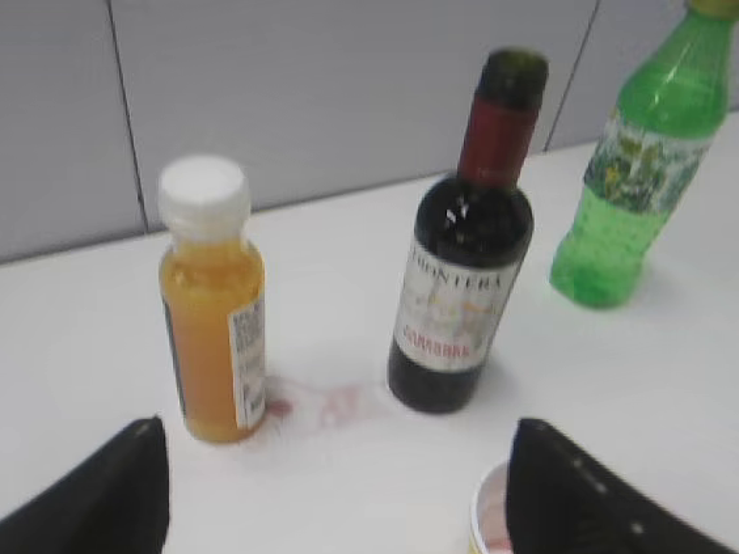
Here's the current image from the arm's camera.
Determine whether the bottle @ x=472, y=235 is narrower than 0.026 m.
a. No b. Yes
a

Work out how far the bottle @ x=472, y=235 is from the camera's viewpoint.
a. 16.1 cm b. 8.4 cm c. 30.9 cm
c

